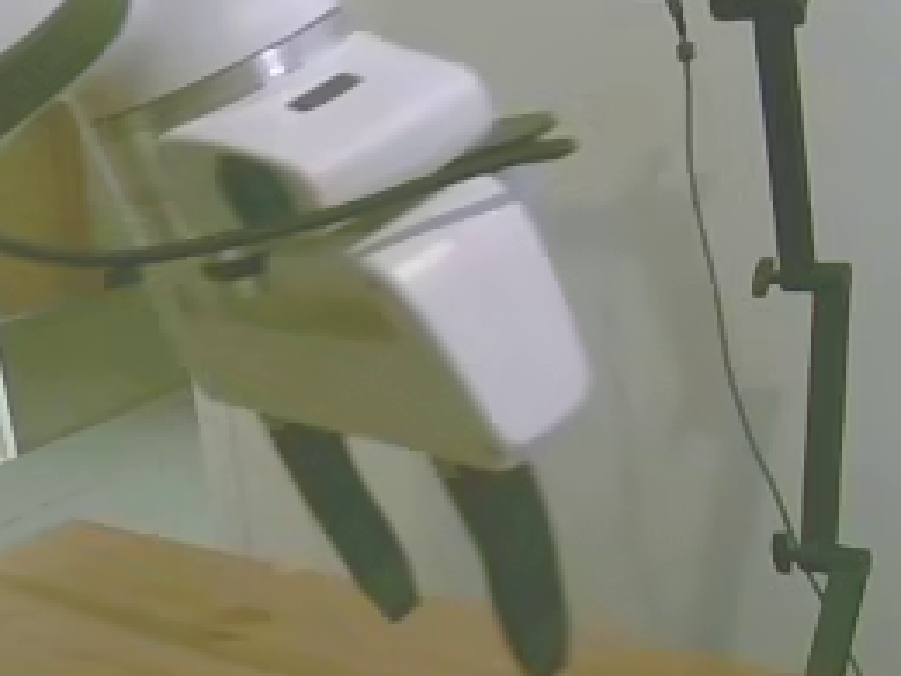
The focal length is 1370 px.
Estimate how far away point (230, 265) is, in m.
0.429
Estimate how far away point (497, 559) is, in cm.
43.3
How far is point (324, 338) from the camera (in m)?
0.430
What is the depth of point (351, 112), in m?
0.375
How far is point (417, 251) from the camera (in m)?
0.364
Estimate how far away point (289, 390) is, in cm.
47.1
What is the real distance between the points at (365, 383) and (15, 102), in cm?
13.7
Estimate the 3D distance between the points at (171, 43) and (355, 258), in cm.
8.3
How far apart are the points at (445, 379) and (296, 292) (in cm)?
7.2
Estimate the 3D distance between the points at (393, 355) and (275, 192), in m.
0.062
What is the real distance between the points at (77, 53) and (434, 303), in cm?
11.6
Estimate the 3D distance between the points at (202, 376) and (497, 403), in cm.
18.1
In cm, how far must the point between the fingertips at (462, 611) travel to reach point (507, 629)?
4.8
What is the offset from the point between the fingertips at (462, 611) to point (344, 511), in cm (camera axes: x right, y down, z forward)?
-4.2, -3.5, 1.9
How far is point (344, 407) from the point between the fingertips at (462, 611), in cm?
10.4
